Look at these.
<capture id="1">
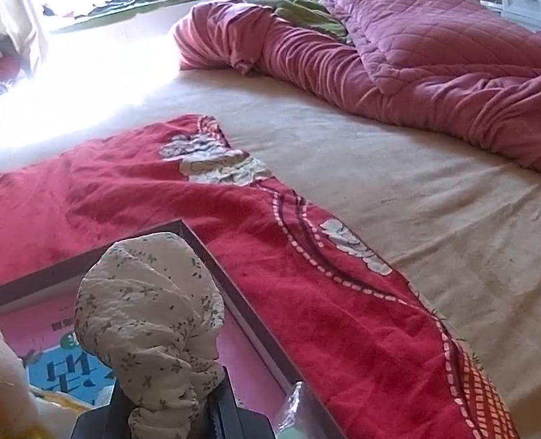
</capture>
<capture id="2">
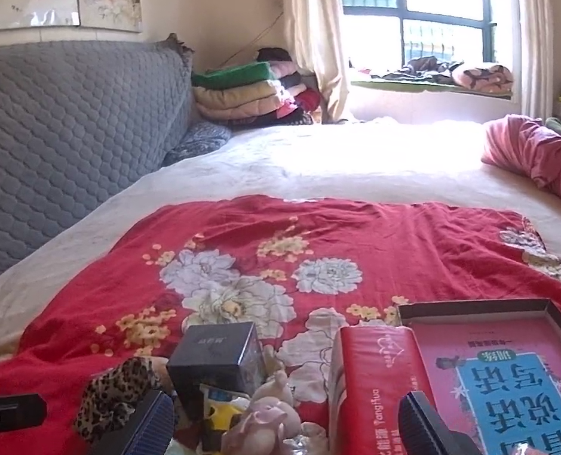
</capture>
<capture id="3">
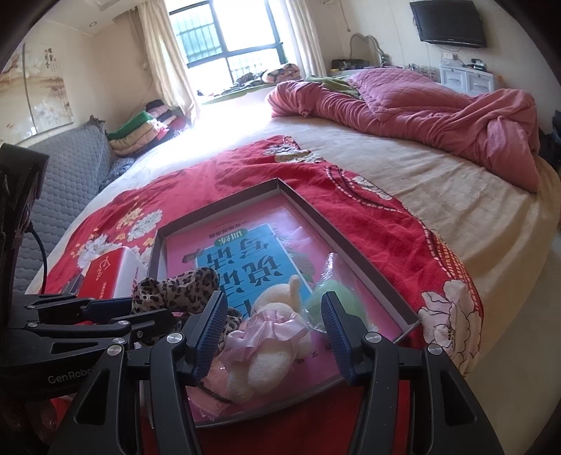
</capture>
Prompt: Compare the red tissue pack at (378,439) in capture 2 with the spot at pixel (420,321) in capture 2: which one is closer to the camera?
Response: red tissue pack at (378,439) in capture 2

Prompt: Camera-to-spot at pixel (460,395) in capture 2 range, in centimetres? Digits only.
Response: 30.8

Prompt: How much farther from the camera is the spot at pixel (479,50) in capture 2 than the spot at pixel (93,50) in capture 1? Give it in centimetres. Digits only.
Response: 59.6

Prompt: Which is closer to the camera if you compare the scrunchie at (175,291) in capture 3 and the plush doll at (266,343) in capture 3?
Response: plush doll

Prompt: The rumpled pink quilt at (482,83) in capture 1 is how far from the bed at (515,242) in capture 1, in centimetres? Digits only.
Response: 29.5

